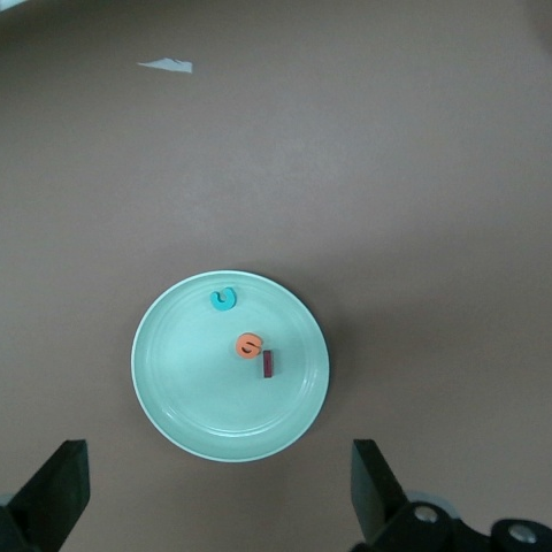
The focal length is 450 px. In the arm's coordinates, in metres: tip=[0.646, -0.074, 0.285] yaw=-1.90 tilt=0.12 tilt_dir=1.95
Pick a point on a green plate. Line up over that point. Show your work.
Green plate: at (201, 403)
Where the gripper would land: (265, 296)
Error right in the image ≈ -0.068 m
Error up in the image ≈ -0.114 m
Image right, in the arm's axes = (cos(yaw), sin(yaw)) = (cos(-1.90), sin(-1.90)) = (-0.323, -0.946)
Image up, in the arm's axes = (-sin(yaw), cos(yaw)) = (0.946, -0.323)
Move = error right · image right + error up · image up = -0.068 · (-0.323, -0.946) + (-0.114) · (0.946, -0.323) = (-0.086, 0.101) m
Target = tip + move = (0.646, -0.074) + (-0.086, 0.101) = (0.560, 0.027) m
Distance to move = √((-0.086)² + 0.101²) = 0.133 m
Lined up before moving (within 0.02 m)? 0.133 ≥ 0.02, so no
